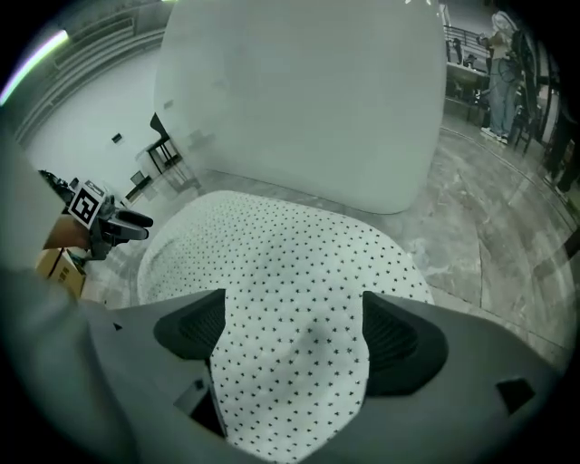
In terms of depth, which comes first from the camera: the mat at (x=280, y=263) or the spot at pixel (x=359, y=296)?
the spot at pixel (x=359, y=296)
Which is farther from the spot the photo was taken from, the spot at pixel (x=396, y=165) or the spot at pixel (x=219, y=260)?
the spot at pixel (x=219, y=260)
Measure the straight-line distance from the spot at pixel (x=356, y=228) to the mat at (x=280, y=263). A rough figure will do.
12 cm
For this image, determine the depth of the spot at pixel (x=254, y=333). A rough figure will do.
14 cm
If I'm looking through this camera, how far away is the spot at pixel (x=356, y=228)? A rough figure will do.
19 cm
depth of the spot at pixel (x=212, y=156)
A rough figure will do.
48 cm
